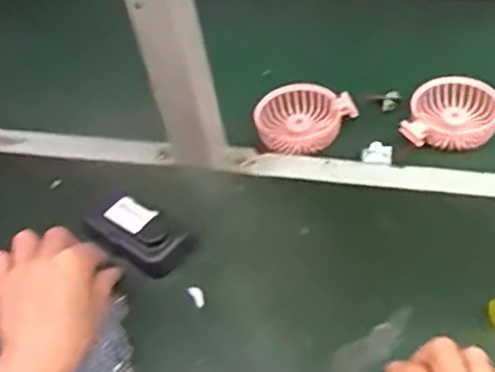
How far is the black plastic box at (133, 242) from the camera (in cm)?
56.8
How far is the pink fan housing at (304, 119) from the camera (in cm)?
69.1
